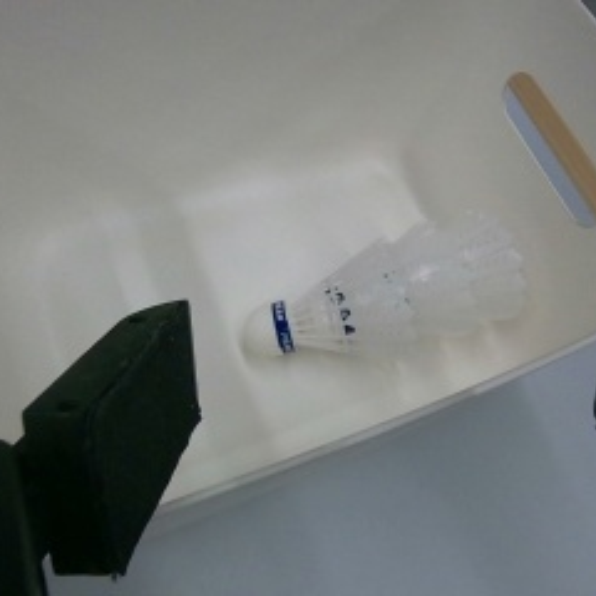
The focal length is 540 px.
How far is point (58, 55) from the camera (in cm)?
20.5
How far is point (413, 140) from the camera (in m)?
0.324
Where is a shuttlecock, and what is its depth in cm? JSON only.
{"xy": [388, 299], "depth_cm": 30.1}
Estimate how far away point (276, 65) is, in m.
0.254
